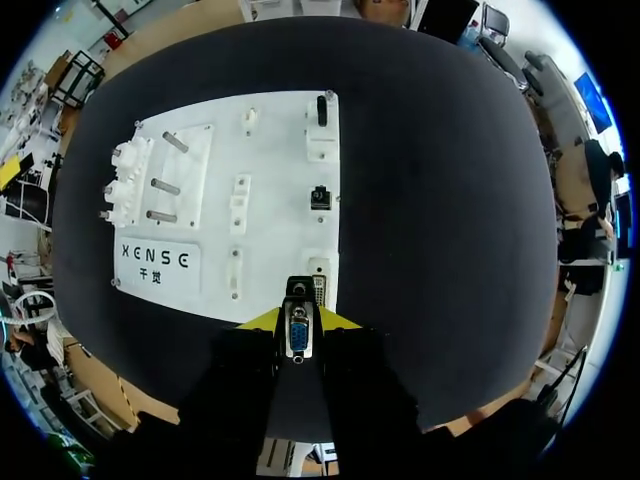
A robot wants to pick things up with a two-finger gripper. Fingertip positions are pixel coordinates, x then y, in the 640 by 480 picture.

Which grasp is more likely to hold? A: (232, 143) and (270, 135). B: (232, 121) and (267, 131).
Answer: B

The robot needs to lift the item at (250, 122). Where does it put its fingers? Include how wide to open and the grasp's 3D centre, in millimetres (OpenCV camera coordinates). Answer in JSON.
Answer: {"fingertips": [[236, 120], [265, 126]], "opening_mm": 37, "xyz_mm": [-62, -119, 199]}

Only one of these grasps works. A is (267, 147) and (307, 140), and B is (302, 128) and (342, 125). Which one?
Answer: B

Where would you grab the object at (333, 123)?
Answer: [[295, 130], [347, 113]]

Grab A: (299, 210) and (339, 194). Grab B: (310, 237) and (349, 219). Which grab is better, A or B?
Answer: A

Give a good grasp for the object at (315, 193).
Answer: [[299, 203], [342, 202]]

